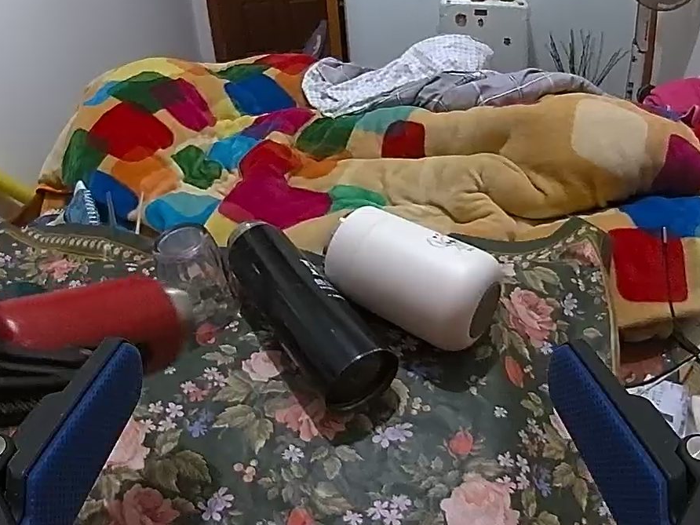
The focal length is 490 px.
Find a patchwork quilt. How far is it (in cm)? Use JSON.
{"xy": [277, 162], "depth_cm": 83.8}
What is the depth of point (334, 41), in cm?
220.7
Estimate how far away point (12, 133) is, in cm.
146.6
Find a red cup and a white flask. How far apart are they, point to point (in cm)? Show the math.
Red cup: pixel (81, 319), depth ≈ 21.4 cm
White flask: pixel (410, 275), depth ≈ 36.3 cm
Offset in the image plane ≈ 18.3 cm
Depth offset = 36.3 - 21.4 = 14.9 cm
Straight-line distance = √(offset in the image plane² + depth offset²) = √(18.3² + 14.9²) = 23.6 cm
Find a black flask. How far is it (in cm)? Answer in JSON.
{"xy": [308, 319], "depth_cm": 35.7}
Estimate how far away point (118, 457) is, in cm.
32.0
